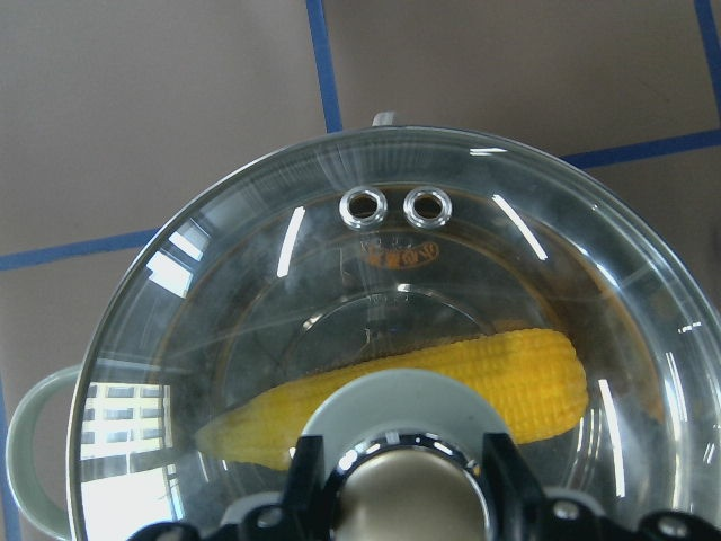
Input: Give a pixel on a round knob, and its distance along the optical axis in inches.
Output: (400, 500), 5.0 in
